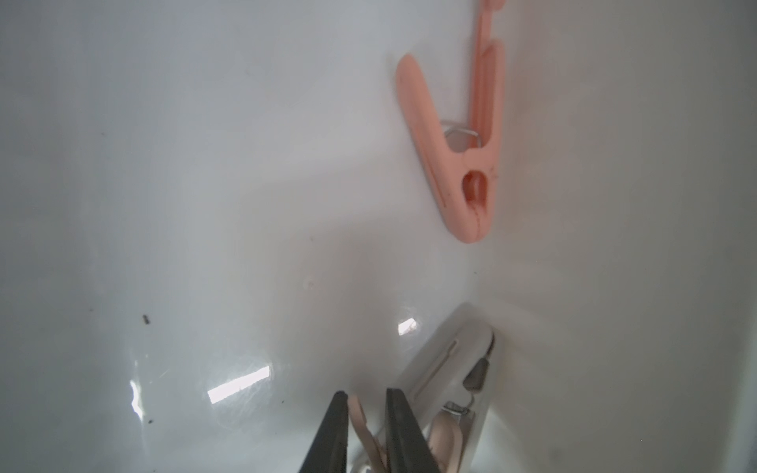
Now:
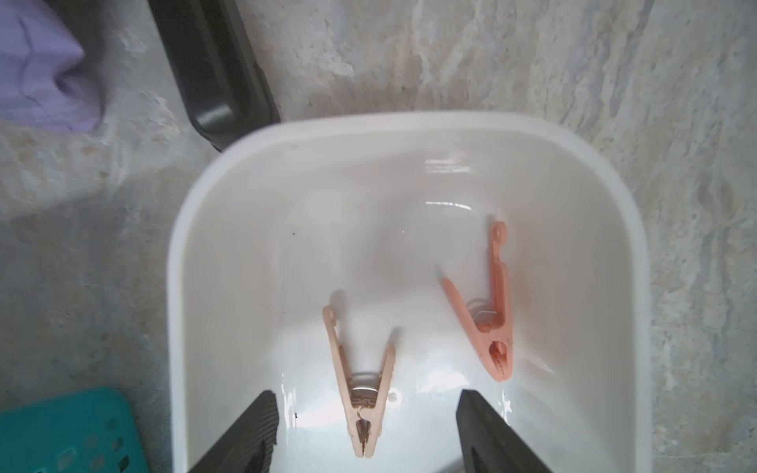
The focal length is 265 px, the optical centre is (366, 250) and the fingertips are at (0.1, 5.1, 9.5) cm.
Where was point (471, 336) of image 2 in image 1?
[432, 165]
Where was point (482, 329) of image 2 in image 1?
[455, 148]
